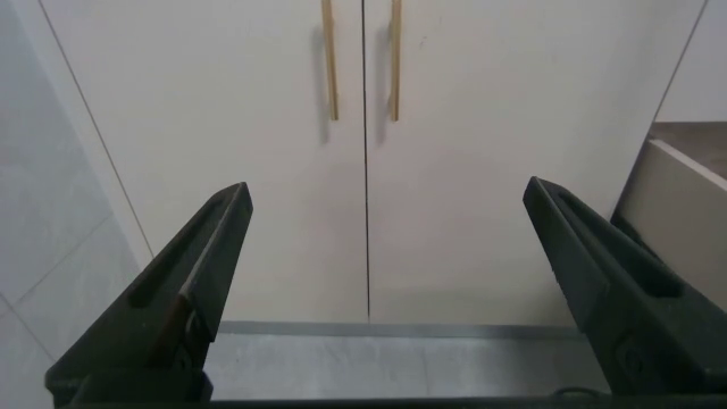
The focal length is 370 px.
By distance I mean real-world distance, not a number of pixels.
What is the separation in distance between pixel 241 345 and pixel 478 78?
0.74 meters

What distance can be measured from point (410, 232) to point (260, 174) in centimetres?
26.3

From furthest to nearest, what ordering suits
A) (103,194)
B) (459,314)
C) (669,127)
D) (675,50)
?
(459,314) → (103,194) → (669,127) → (675,50)

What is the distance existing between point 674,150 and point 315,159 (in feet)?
1.68

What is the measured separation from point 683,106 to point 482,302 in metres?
0.44

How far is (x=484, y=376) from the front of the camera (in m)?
0.77

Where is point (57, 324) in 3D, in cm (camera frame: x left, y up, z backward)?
(44.9, -17.0, -53.7)

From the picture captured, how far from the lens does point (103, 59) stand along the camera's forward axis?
48.9 centimetres

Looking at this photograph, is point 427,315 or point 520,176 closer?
point 520,176

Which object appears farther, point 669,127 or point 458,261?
point 458,261

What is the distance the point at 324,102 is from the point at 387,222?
0.729ft

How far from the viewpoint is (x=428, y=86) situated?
1.619 feet

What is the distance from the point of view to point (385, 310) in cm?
74.5

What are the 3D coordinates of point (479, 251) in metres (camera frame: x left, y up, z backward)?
(-0.205, -0.075, -0.649)

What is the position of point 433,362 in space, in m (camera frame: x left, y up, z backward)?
(-0.152, -0.334, -0.797)

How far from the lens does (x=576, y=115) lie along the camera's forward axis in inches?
20.03

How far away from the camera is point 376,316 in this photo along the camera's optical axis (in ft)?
2.48

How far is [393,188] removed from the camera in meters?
0.58

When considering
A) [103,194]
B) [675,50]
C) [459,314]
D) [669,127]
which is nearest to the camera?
[675,50]

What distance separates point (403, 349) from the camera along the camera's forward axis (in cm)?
82.2

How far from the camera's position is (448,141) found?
0.54 m

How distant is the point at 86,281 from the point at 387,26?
592 mm

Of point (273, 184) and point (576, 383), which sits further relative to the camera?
point (576, 383)
